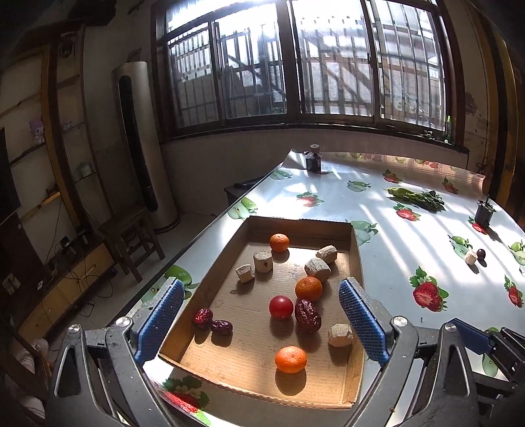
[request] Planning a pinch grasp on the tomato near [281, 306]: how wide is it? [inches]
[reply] 1.2 inches
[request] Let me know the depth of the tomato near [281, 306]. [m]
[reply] 0.227 meters
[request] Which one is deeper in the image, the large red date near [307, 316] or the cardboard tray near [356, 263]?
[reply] the cardboard tray
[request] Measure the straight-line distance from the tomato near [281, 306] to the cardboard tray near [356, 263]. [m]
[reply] 0.132 meters
